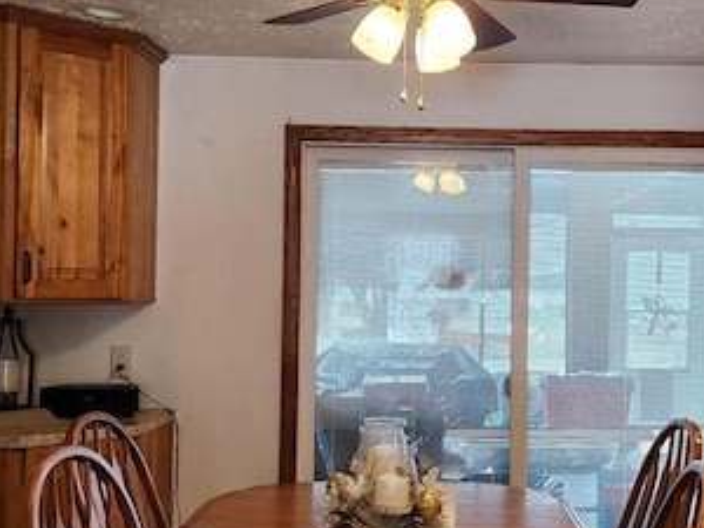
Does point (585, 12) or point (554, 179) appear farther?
point (554, 179)

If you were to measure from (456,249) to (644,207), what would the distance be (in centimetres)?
76

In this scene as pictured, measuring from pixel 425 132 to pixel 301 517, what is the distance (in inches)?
66.8

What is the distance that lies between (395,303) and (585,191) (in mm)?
874

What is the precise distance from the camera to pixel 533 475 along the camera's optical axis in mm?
3516

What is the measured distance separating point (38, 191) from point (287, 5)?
102 centimetres

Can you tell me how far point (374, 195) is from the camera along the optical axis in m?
3.63

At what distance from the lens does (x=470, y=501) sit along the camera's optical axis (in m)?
2.45

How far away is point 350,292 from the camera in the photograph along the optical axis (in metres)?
3.63

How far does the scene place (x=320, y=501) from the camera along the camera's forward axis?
2.48 m

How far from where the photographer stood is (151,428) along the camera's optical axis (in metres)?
3.29

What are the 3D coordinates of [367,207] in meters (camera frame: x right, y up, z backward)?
(0.07, 0.22, -3.63)

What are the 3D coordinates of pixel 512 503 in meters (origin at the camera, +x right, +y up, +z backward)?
(0.43, -0.65, -2.42)

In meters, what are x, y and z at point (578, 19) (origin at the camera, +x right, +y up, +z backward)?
(0.74, 0.80, -2.92)

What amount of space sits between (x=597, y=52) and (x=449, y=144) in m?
0.66

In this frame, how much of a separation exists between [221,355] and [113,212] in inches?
26.8

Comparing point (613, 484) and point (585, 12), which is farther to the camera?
point (613, 484)

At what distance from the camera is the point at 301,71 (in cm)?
360

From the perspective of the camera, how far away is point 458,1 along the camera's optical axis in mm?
2101

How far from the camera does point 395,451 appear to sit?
2.00m
